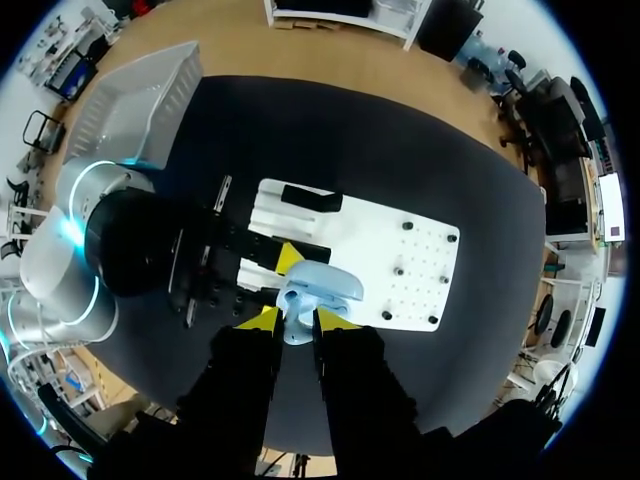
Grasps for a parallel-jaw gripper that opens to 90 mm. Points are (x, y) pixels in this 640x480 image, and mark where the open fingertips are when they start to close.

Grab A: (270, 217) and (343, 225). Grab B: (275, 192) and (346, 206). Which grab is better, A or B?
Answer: B

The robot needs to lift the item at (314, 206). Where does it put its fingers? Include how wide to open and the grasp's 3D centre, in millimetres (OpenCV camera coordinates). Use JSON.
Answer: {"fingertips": [[306, 219], [314, 185]], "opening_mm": 42, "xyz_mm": [5, -38, 252]}

